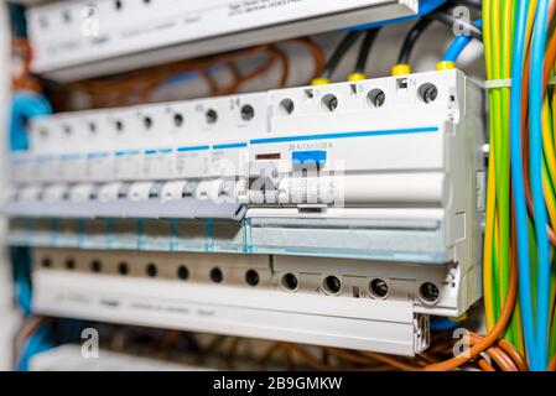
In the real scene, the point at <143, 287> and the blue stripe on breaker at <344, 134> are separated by 11.1 cm, point to point.
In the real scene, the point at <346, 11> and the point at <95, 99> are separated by 15.1 cm, point to point.
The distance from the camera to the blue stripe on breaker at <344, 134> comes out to 26.4 cm.
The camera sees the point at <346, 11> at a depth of 28.3 cm.
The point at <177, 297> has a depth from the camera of 30.8 cm.
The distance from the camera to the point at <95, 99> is 37.9 cm.
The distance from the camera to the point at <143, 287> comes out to 31.7 cm.
